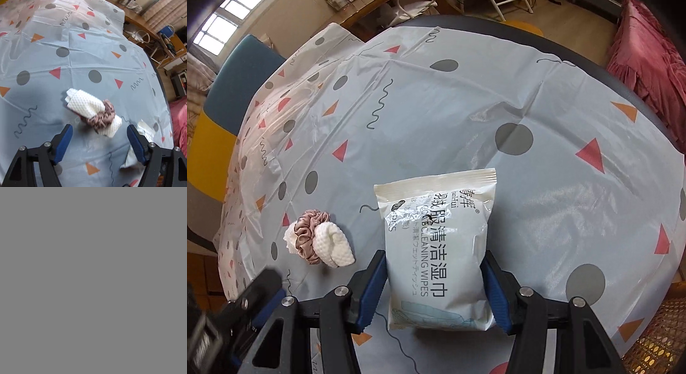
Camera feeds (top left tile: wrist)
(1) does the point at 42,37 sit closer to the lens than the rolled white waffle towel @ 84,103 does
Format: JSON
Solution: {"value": false}
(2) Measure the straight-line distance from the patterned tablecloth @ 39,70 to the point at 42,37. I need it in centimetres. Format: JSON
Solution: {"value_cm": 9.1}
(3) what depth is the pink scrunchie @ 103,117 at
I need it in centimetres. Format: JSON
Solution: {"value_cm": 14.1}
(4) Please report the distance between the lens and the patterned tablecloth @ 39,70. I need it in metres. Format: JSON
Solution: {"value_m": 0.159}
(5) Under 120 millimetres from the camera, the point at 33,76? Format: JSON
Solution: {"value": false}
